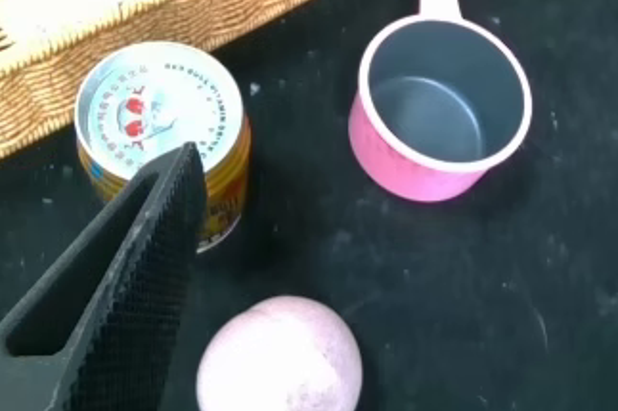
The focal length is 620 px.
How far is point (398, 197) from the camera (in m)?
0.335
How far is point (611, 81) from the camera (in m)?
0.399
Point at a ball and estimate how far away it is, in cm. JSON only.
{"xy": [282, 369], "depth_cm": 24.3}
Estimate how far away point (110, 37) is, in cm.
27.4
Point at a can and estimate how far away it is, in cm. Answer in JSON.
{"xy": [157, 100], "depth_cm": 23.3}
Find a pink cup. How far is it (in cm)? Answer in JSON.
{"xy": [439, 123], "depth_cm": 35.1}
